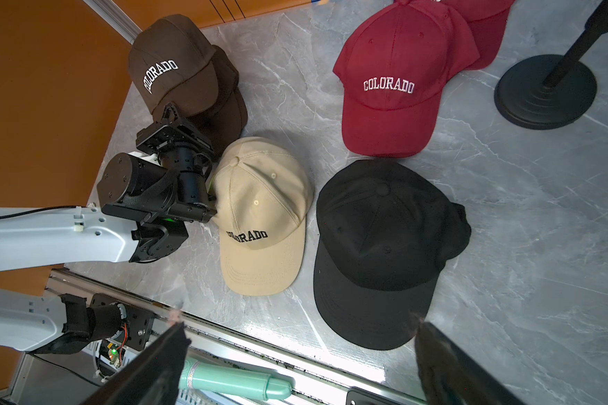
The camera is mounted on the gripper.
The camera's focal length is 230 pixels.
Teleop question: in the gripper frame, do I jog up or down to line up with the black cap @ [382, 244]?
It's down in the gripper's frame.
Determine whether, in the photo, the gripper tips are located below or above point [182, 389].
The gripper tips appear above point [182, 389] in the photo.
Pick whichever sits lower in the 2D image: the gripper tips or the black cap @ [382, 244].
The gripper tips are lower in the 2D image.
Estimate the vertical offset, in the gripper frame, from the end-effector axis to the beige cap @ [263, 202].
Move 7.4 cm down.
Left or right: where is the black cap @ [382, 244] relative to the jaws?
Confirmed: right.
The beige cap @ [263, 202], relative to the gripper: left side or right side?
Looks like left.
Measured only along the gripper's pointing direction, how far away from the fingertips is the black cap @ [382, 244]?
16.4 cm along the approach axis.
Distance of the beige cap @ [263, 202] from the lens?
It's roughly 36.7 cm from the lens.
